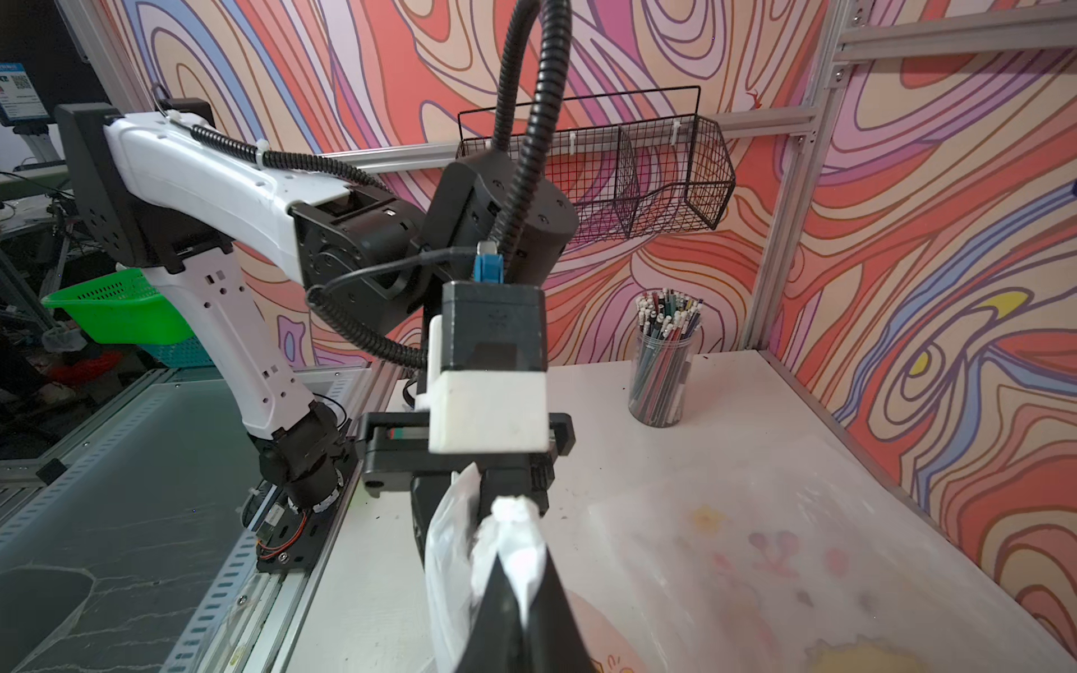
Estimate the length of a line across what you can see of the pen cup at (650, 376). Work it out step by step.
Physical span: about 7.6 cm
Edges: (632, 374), (685, 382)
Span in the image = sqrt((685 - 632)^2 + (382 - 374)^2) = 54 px
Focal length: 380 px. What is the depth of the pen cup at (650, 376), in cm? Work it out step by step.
Depth = focal length * physical span / span in the image = 380 * 7.6 / 54 = 53.5 cm
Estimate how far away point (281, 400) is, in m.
0.426
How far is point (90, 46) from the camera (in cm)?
50.6
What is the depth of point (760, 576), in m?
0.408
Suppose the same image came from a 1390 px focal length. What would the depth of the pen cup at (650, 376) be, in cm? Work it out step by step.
Depth = focal length * physical span / span in the image = 1390 * 7.6 / 54 = 195.6 cm
